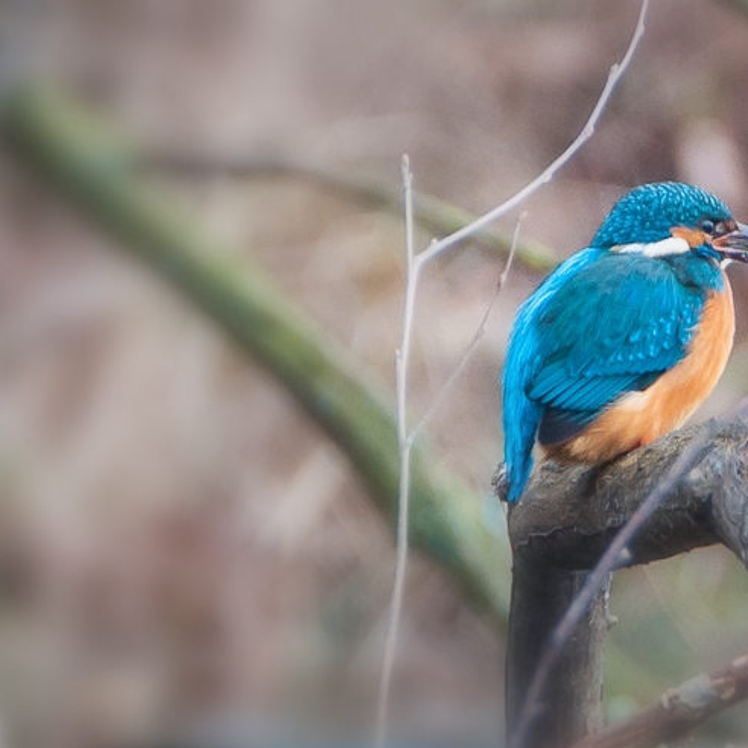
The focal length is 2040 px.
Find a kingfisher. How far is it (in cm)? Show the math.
Position in the image: (634, 329)
Endpoints: (507, 499), (735, 222)
Size in pixels = sqrt((735 - 507)**2 + (499 - 222)**2) = 359 px
Real size ~ 13.3 cm
Distance = focal length * real size / size in pixels = 2040 * 13.3 / 359 = 75.6 cm
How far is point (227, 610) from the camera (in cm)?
90.9
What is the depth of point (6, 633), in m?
0.910
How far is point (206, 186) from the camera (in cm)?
95.1
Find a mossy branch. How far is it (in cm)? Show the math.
Position in the image: (260, 330)
Endpoints: (14, 88), (507, 576)
Size in pixels = sqrt((507 - 14)**2 + (576 - 88)**2) = 694 px
Real size ~ 31.4 cm
Distance = focal length * real size / size in pixels = 2040 * 31.4 / 694 = 92.3 cm
